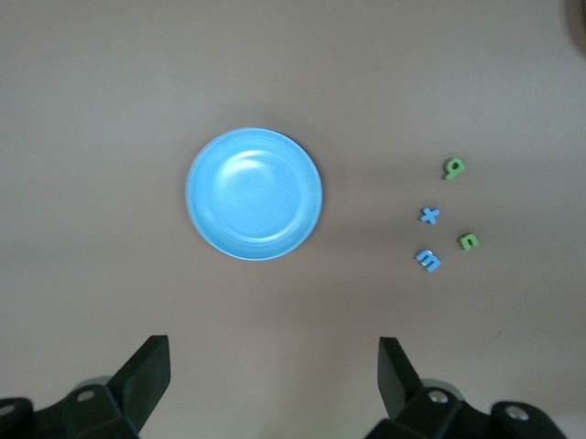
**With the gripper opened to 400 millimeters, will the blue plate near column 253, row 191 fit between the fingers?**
Yes.

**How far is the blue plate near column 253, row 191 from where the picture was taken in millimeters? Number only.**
548

